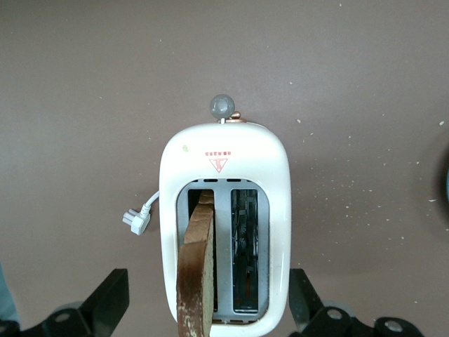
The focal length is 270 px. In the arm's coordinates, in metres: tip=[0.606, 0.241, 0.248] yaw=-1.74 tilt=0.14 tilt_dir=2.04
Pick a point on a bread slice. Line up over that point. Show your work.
Bread slice: pixel (195, 256)
Spot straight below the gripper: (228, 218)
Gap right in the image ~ -0.017 m
Gap up in the image ~ -0.007 m
Image right, in the arm's axes = (cos(yaw), sin(yaw)) = (cos(-1.74), sin(-1.74)) = (-0.168, -0.986)
Image up, in the arm's axes = (-sin(yaw), cos(yaw)) = (0.986, -0.168)
Move = gap right * image right + gap up * image up = -0.017 * (-0.168, -0.986) + (-0.007) * (0.986, -0.168) = (-0.004, 0.018) m
Target = tip + move = (0.606, 0.241) + (-0.004, 0.018) = (0.602, 0.259) m
Length of the move = sqrt((-0.004)**2 + 0.018**2) = 0.018 m
Lined up already (within 0.02 m)? 0.018 < 0.02, so yes
